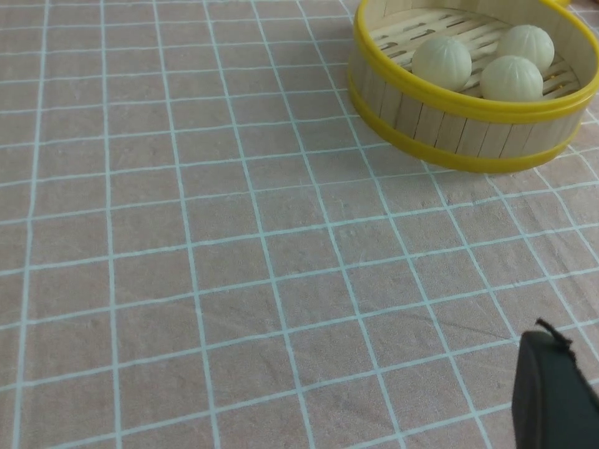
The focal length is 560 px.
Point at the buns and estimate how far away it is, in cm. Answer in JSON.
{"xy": [442, 62], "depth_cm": 47.1}
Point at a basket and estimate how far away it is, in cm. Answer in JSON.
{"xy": [469, 131], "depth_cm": 45.1}
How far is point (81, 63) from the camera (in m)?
0.50
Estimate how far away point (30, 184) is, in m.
0.40
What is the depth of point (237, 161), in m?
0.45
